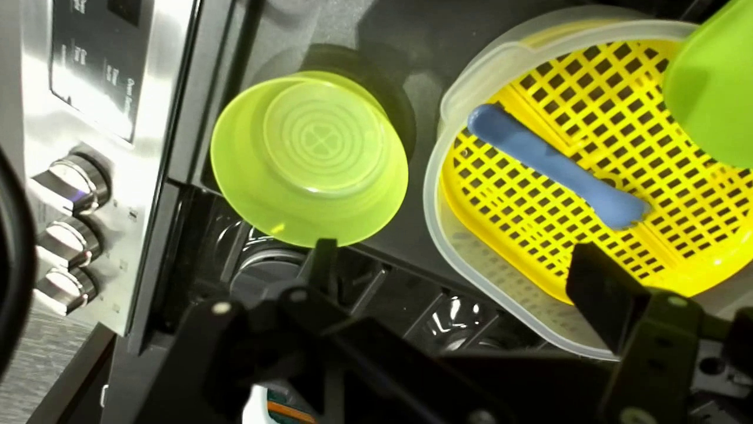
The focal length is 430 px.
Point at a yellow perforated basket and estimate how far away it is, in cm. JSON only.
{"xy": [612, 77], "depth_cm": 24.0}
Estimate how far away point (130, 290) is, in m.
0.44
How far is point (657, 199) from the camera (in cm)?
28.2
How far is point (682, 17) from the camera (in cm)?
23.0
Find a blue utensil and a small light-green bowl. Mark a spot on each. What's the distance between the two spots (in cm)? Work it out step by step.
Blue utensil: at (556, 168), depth ≈ 23.7 cm
Small light-green bowl: at (317, 153), depth ≈ 30.6 cm
Offset across the image ≈ 14.1 cm
Depth offset = 30.6 - 23.7 = 6.9 cm
Straight-line distance = sqrt(offset across the image^2 + depth offset^2) = sqrt(14.1^2 + 6.9^2) = 15.7 cm
